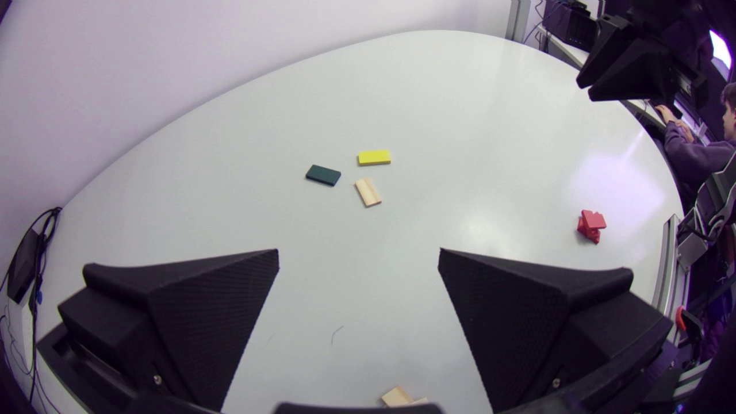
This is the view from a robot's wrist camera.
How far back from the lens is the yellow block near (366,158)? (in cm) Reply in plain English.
I'd estimate 34.7 centimetres.
